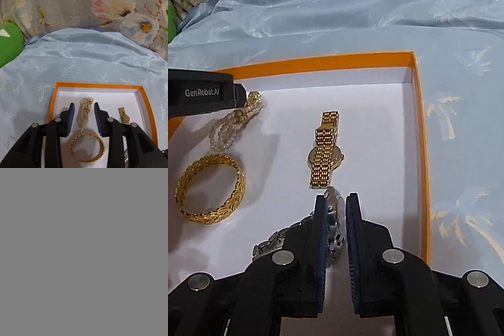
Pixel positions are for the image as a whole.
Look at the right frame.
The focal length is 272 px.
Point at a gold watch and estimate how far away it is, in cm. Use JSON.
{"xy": [326, 149], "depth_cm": 18.0}
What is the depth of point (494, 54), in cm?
23.0
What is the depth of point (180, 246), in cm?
15.1
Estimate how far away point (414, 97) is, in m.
0.193
